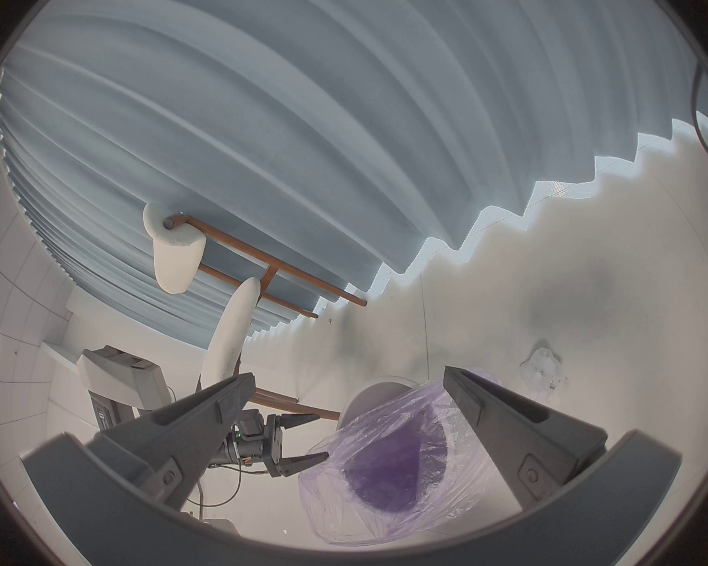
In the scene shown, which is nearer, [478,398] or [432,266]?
[478,398]

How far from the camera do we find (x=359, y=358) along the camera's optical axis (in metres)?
0.729

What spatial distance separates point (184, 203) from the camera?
539 millimetres

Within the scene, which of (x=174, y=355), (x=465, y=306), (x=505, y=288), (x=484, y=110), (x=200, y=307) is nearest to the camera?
(x=484, y=110)

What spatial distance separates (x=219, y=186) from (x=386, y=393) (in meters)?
0.636

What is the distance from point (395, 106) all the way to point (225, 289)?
100.8cm

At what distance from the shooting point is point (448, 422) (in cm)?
22.7

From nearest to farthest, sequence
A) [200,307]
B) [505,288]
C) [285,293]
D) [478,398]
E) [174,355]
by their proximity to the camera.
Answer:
1. [478,398]
2. [505,288]
3. [285,293]
4. [200,307]
5. [174,355]

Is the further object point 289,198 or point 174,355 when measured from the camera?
point 174,355

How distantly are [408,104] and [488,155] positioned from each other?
0.689 ft

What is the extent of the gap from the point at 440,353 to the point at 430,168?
466 millimetres

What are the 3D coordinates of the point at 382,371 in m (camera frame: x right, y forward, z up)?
(0.091, 0.633, -0.287)

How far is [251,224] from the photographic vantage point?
0.543m

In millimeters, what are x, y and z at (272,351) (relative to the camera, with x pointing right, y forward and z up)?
(-550, 1307, -466)

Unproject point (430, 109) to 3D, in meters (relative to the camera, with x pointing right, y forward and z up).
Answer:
(0.165, 0.338, 0.364)

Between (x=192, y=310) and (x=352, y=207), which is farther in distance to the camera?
(x=192, y=310)

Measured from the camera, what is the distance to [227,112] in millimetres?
307

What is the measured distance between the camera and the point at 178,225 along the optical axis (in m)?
0.397

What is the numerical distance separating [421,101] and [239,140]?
0.394 metres

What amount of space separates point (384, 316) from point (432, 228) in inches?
13.54

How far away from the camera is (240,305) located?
1.638 feet

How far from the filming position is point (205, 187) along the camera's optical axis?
444 mm

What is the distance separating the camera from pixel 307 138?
0.404 metres
